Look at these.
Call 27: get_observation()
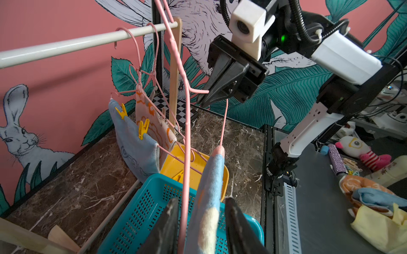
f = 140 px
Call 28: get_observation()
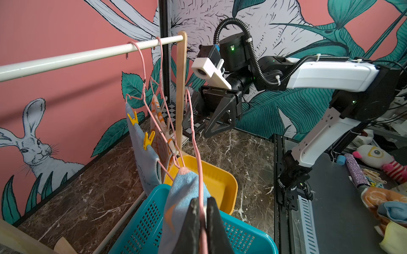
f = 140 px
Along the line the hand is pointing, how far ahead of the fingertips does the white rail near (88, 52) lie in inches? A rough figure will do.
7
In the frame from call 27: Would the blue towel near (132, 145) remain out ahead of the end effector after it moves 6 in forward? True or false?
true
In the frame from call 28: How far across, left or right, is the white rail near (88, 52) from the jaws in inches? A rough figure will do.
left by 7
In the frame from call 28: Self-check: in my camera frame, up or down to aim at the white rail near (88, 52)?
up
